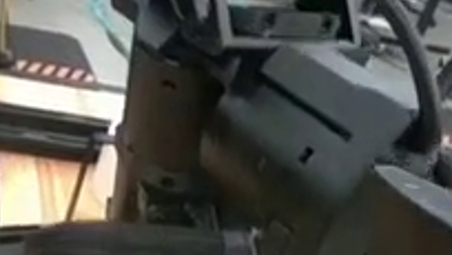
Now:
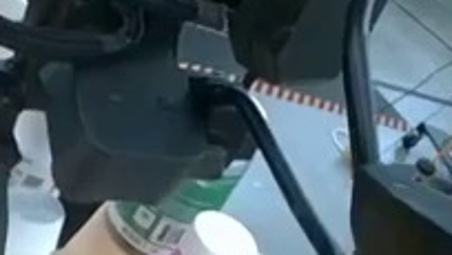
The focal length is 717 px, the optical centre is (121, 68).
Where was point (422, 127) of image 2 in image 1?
out of view
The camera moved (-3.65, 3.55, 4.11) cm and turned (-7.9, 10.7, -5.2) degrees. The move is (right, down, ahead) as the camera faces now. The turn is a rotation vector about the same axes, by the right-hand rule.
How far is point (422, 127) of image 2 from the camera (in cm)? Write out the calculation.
Same point in image 1: out of view, so can't triangulate
Depth by eye ≈ 322.5 cm
